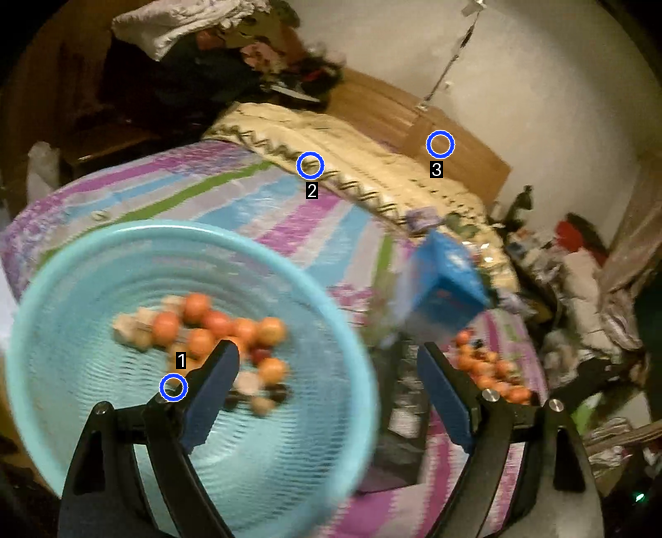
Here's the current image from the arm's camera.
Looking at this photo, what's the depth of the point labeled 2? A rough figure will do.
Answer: I'd estimate 803 millimetres.
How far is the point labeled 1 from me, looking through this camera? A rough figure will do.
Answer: I'd say 218 millimetres.
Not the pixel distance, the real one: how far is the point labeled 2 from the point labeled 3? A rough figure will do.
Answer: Roughly 1228 millimetres in a straight line.
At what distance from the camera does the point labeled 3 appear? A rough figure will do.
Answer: Roughly 1498 millimetres from the viewpoint.
